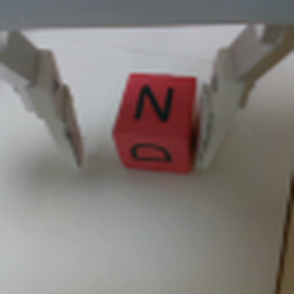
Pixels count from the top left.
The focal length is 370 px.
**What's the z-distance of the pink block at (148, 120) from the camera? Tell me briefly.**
The distance between the lens and the pink block at (148, 120) is 16.0 centimeters.

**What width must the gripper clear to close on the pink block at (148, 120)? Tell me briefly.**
The span of the pink block at (148, 120) from edge to edge is 3.2 centimeters.

